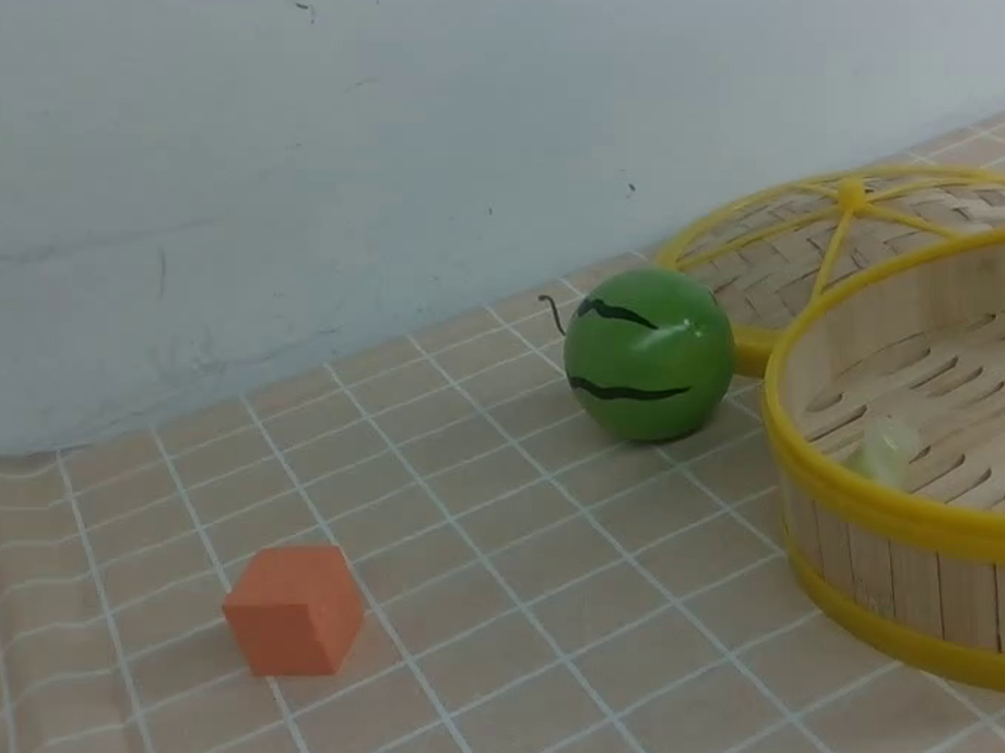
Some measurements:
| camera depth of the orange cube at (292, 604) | 48.7 centimetres |
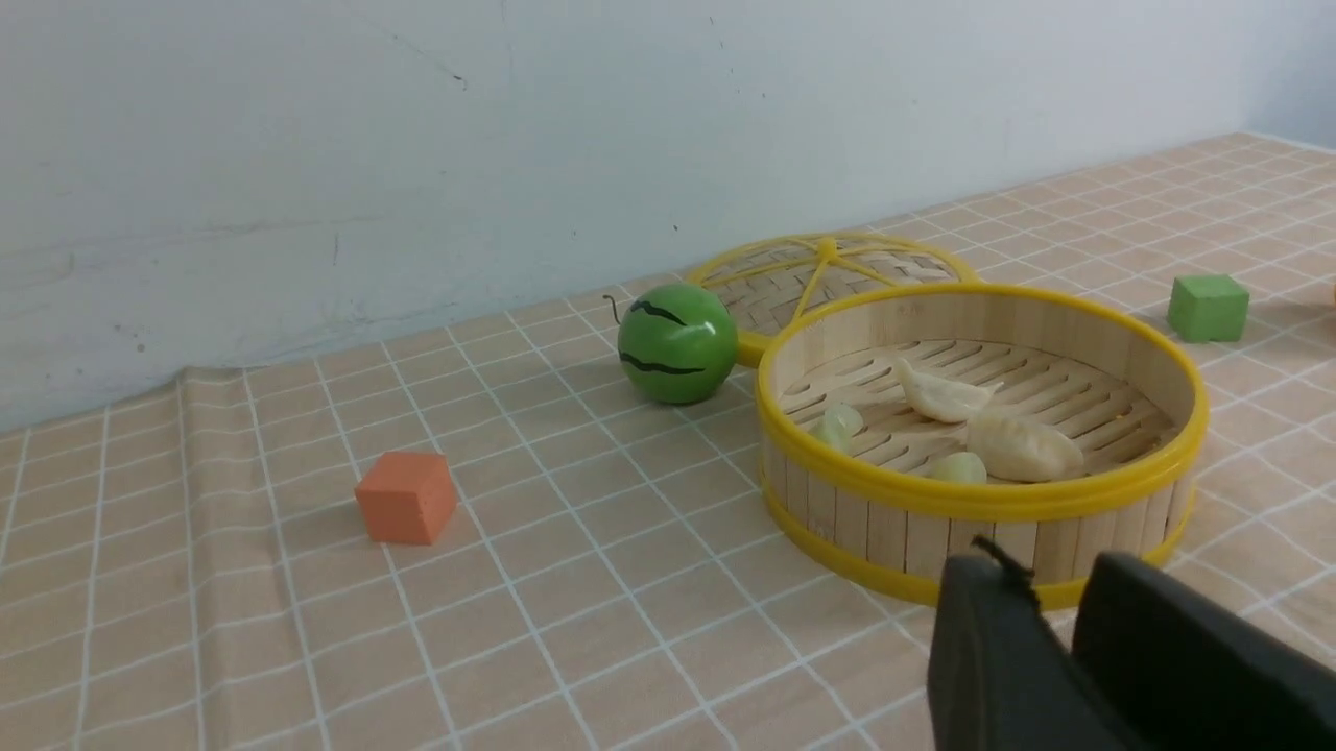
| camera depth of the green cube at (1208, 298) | 60.4 centimetres |
